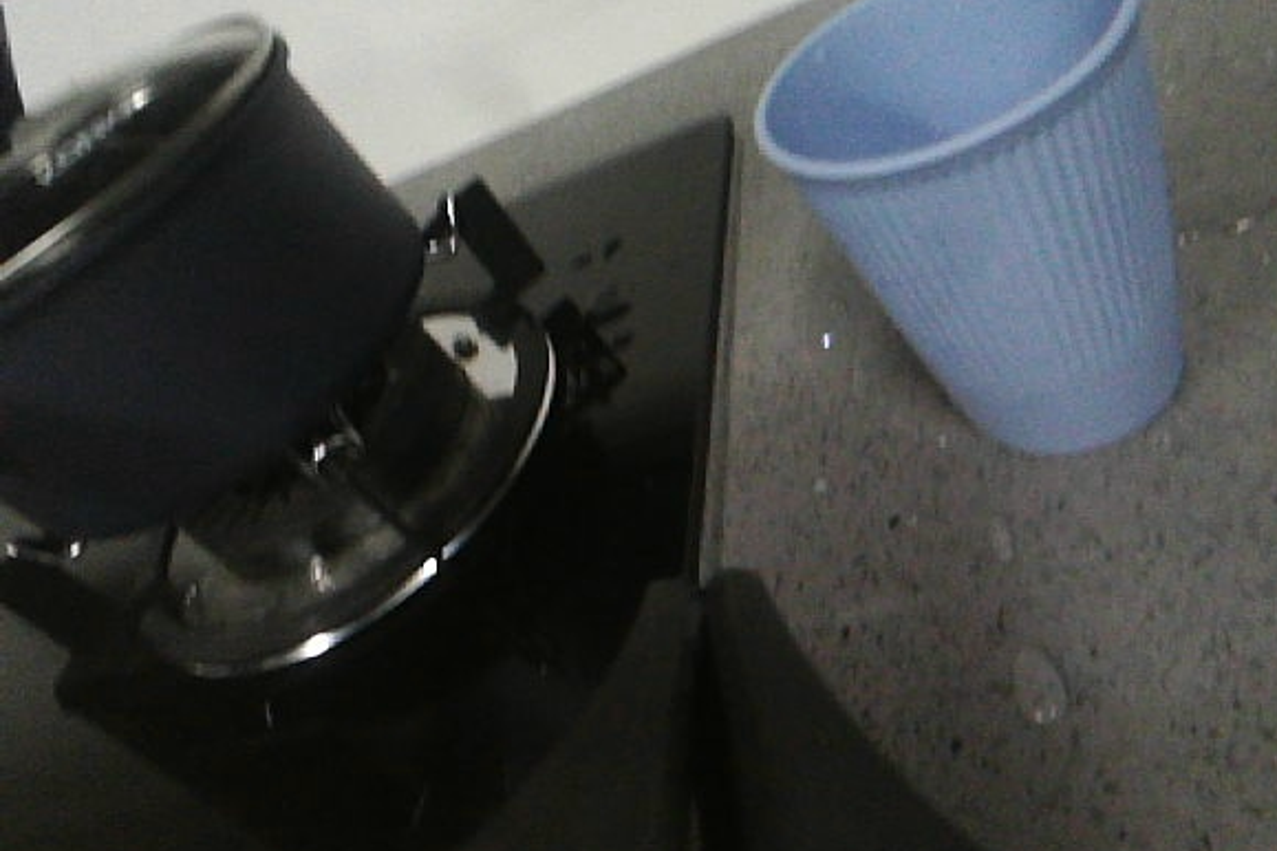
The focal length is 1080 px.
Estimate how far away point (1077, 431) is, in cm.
26.6
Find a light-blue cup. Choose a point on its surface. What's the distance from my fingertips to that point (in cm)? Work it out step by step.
Where the fingertips would meet: pixel (726, 658), depth ≈ 11.7 cm
Light-blue cup: pixel (938, 164), depth ≈ 19.7 cm
Ahead = object depth - fingertip depth = 19.7 - 11.7 = 8.0 cm
Right of the fingertips ≈ 4.0 cm
Down from the fingertips ≈ -6.7 cm
Distance = √(ahead² + right² + down²) = √(8.0² + 4.0² + (-6.7)²) = 11.2 cm
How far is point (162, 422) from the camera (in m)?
0.29
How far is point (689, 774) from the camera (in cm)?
8.1
